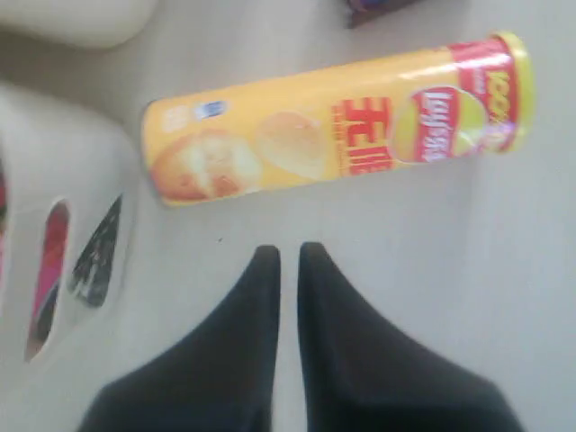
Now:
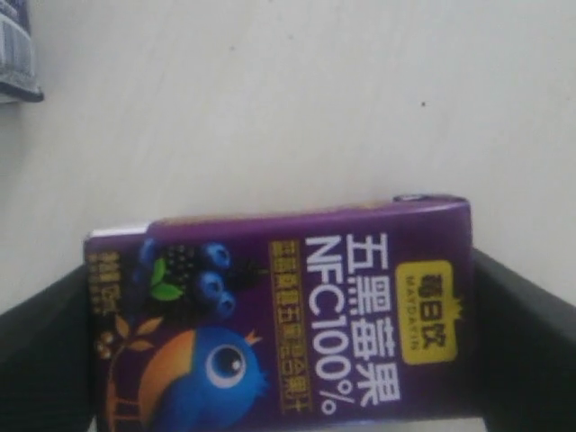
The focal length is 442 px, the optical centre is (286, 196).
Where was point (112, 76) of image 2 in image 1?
out of view
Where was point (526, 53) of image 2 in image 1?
out of view
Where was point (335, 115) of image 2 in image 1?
out of view
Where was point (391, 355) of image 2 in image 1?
on the gripper
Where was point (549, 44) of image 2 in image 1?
out of view
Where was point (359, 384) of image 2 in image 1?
on the gripper
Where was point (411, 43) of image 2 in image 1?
out of view
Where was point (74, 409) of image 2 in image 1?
on the gripper
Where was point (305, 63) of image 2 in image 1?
out of view
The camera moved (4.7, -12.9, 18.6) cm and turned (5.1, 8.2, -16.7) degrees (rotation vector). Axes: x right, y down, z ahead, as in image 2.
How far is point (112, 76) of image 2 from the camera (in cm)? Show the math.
In image 1: out of view, so can't triangulate
Estimated depth ~ 13.1 cm
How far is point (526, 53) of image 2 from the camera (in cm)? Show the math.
In image 1: out of view, so can't triangulate
Estimated depth ~ 13.2 cm
